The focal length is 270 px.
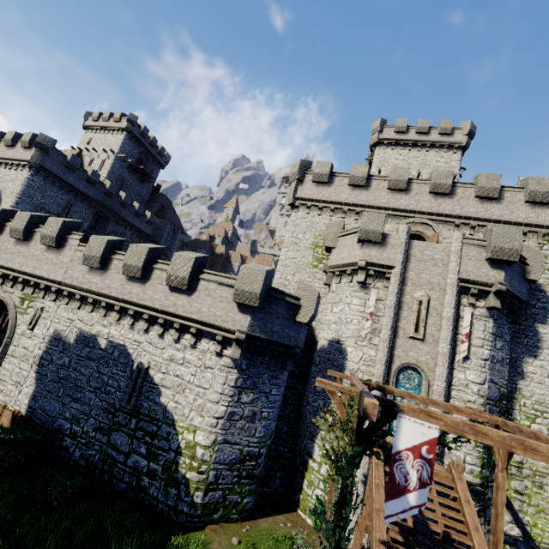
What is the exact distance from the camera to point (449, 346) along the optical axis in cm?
1445

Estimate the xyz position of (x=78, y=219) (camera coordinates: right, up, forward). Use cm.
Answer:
(-2649, 748, 3709)

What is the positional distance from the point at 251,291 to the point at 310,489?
37.4 feet

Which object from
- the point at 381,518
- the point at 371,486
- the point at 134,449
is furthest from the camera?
the point at 134,449

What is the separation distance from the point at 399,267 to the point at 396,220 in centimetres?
648

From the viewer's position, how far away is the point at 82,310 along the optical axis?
16297 millimetres

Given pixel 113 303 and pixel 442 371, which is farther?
pixel 113 303

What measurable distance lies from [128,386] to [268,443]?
8064 millimetres

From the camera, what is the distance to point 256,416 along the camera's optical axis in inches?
539

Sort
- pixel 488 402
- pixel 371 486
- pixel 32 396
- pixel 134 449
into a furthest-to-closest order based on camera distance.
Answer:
pixel 32 396 > pixel 488 402 > pixel 134 449 > pixel 371 486

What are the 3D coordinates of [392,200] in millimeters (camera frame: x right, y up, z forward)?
(9138, 5748, 21266)

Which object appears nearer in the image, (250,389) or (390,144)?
(250,389)

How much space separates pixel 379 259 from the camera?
1667 cm

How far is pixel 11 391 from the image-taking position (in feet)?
51.7

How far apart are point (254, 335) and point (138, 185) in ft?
165

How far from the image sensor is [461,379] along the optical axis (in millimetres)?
14383

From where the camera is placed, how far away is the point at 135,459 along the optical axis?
1305cm

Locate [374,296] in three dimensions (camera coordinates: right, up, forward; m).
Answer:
(5.95, -1.30, 16.34)

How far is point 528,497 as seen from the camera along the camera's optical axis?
47.5 ft

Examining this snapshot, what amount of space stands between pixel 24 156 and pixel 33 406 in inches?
1203

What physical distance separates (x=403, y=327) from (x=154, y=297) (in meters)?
14.0

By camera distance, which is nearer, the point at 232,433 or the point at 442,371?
the point at 232,433

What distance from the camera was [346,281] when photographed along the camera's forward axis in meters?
17.8
